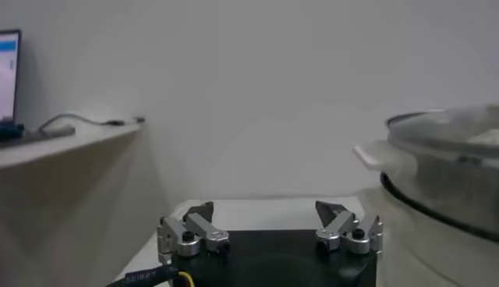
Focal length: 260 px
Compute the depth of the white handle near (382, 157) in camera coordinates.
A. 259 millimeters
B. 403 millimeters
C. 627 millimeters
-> A.
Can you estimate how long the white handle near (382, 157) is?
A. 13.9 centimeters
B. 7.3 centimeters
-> B.
